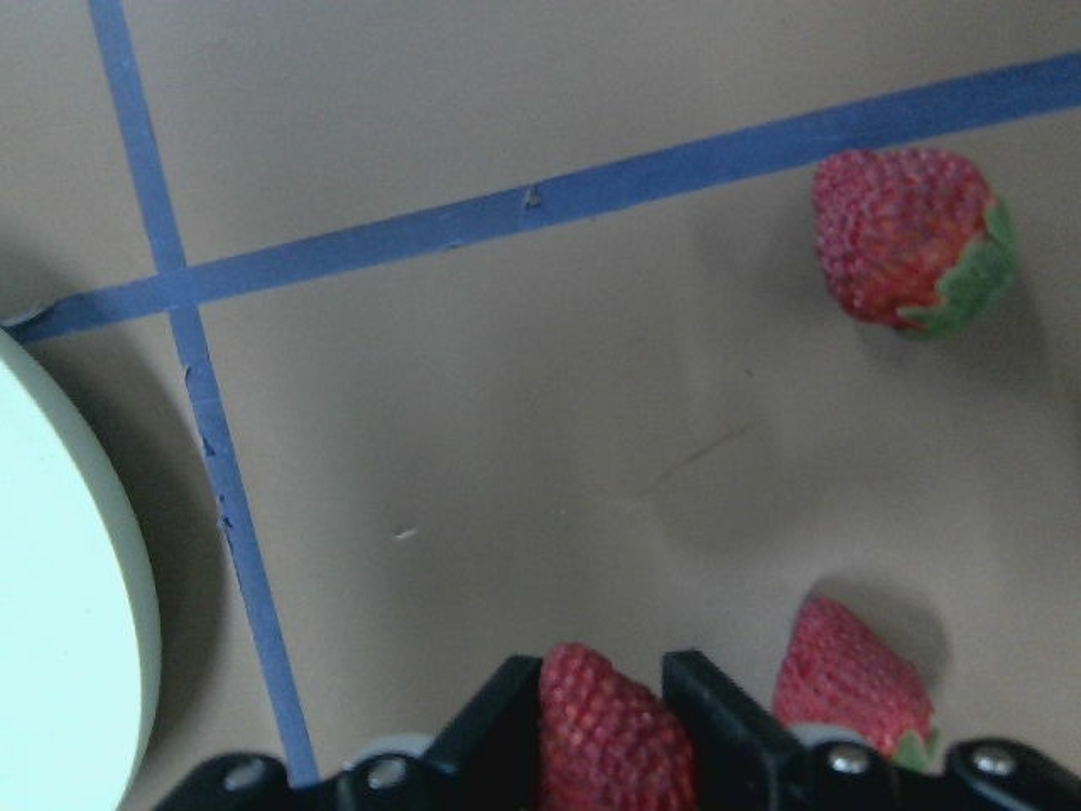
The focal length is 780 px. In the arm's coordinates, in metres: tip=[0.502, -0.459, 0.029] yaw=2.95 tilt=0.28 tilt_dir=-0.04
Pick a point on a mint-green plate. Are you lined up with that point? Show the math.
Mint-green plate: pixel (80, 641)
Going straight down, the gripper lands at: (602, 690)
Gap right in the picture ≈ -0.164 m
Gap up in the picture ≈ -0.019 m, ignoring height (the point only appears above the landing spot because of the viewpoint)
Picture right, in the arm's axes = (cos(yaw), sin(yaw)) = (cos(2.95), sin(2.95)) = (-0.982, 0.190)
Picture up, in the arm's axes = (-sin(yaw), cos(yaw)) = (-0.190, -0.982)
Move = gap right · picture right + gap up · picture up = -0.164 · (-0.982, 0.190) + (-0.019) · (-0.190, -0.982) = (0.165, -0.013) m
Target = tip + move = (0.502, -0.459) + (0.165, -0.013) = (0.667, -0.472) m
Distance to move = √(0.165² + (-0.013)²) = 0.166 m
Lined up (within 0.02 m)? 0.166 ≥ 0.02, so no
